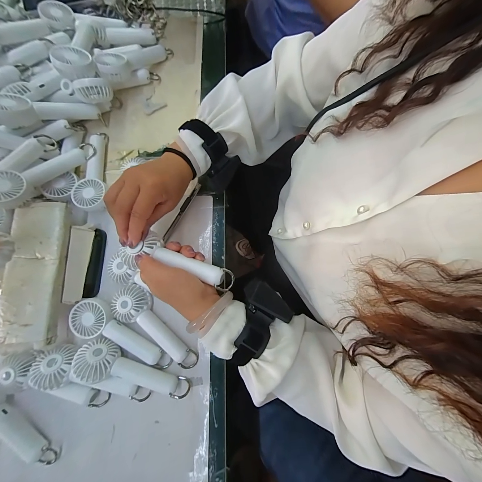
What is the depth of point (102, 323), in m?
0.309
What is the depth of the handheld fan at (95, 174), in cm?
38.2
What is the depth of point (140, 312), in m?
0.312
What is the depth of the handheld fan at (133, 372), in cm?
30.9
